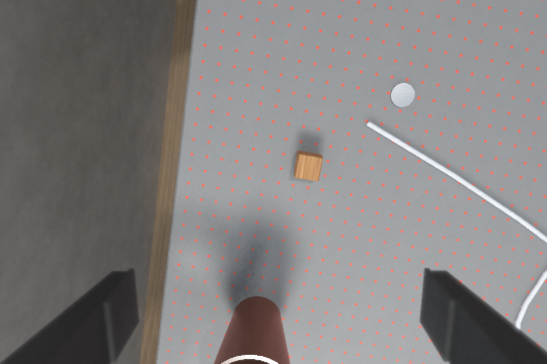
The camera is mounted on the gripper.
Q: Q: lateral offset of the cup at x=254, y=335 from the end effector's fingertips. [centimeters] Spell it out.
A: Left: two centimetres
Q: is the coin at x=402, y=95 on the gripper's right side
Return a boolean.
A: True
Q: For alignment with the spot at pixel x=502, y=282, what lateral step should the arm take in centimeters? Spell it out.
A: Right: twenty-one centimetres
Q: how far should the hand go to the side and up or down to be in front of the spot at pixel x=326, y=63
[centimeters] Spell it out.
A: Right: four centimetres, up: seven centimetres
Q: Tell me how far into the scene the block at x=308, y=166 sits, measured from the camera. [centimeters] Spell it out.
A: Thirty-two centimetres
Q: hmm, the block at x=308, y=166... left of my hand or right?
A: Right
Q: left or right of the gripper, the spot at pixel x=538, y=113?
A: Right
